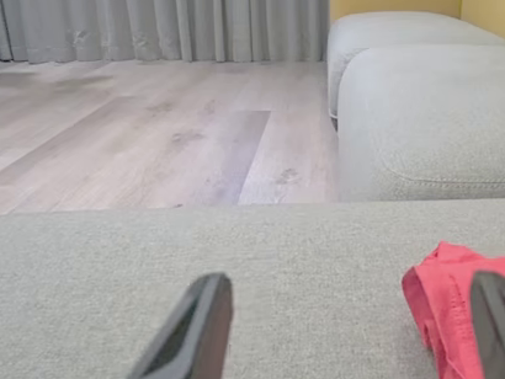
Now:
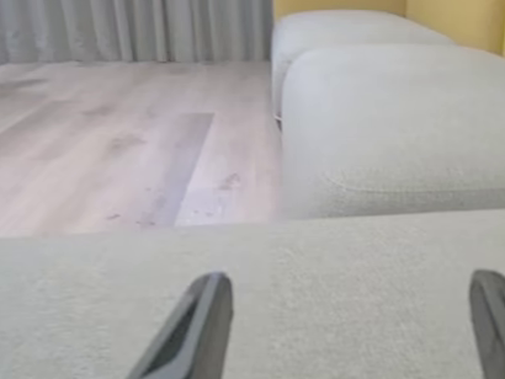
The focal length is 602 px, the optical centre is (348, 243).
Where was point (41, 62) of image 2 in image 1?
[106, 60]
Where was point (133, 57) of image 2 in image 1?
[193, 56]
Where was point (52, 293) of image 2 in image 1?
[152, 252]
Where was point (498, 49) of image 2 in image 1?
out of view
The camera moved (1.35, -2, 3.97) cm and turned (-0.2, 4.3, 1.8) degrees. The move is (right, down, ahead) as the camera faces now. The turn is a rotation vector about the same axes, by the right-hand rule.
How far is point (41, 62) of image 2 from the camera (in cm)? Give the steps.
Same point in image 1: (106, 60)
Lens distortion: small
With the camera's turn undone = (106, 60) rotated by (0.2, -4.3, -1.8) degrees = (46, 60)
Disparity in x = 46 - 41 = 5 px, too small to triangulate
Estimated depth: about 353.0 cm
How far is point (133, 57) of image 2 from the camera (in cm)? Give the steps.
Same point in image 1: (193, 56)
Lens distortion: small
With the camera's turn undone = (193, 56) rotated by (0.2, -4.3, -1.8) degrees = (138, 55)
Disparity in x = 138 - 133 = 5 px, too small to triangulate
Estimated depth: about 357.0 cm
